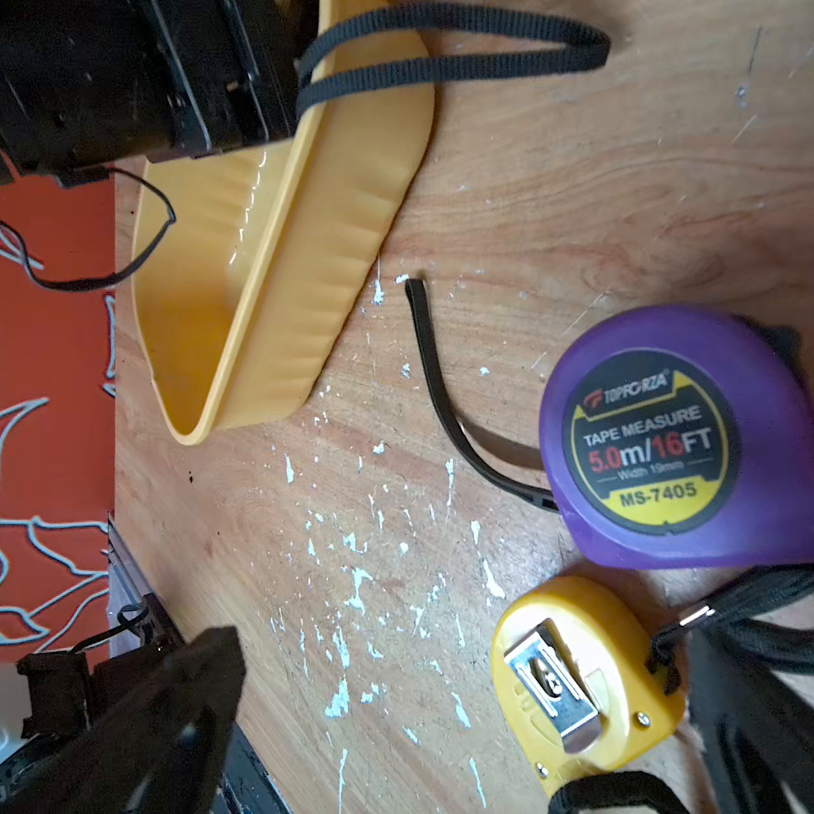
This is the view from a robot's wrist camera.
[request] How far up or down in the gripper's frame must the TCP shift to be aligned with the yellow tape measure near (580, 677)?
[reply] The TCP, moving up or down in the end effector's frame to center on the yellow tape measure near (580, 677), needs to go 5.2 centimeters down.
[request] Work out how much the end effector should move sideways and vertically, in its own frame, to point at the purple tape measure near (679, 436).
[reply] To line the gripper up with the purple tape measure near (679, 436) in its own frame, it should move 5.0 centimeters right and 3.0 centimeters up.
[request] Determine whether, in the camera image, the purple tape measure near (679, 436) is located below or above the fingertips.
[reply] The purple tape measure near (679, 436) appears above the fingertips in the camera image.
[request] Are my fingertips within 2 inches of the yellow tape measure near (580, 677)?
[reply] nope
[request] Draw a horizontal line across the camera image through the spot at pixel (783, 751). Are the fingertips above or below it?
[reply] The fingertips appear above the spot at pixel (783, 751) in the camera image.
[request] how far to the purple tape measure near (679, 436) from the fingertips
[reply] The fingertips are 6.8 centimeters from the purple tape measure near (679, 436).
